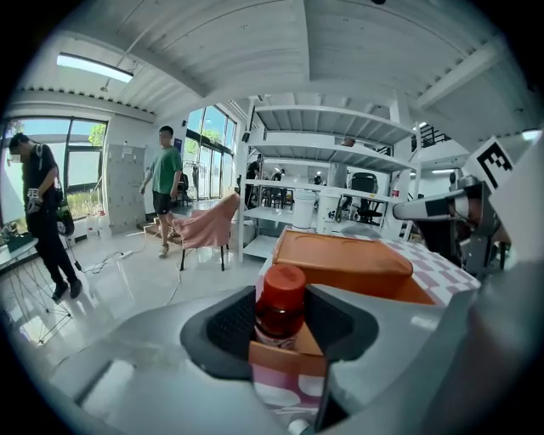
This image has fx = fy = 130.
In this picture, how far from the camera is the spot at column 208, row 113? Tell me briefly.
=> Roughly 379 cm.
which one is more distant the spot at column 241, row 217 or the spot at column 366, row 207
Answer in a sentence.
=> The spot at column 366, row 207 is deeper.
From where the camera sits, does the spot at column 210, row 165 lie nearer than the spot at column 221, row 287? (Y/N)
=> N
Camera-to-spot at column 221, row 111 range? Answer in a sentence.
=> It's roughly 432 cm from the lens.
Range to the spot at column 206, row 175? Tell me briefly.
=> Roughly 460 cm from the viewpoint.
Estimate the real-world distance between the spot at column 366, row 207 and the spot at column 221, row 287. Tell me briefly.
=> Around 318 cm.
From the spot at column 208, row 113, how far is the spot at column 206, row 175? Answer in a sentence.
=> That's roughly 250 cm.
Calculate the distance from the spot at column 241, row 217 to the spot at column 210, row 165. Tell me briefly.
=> ~450 cm
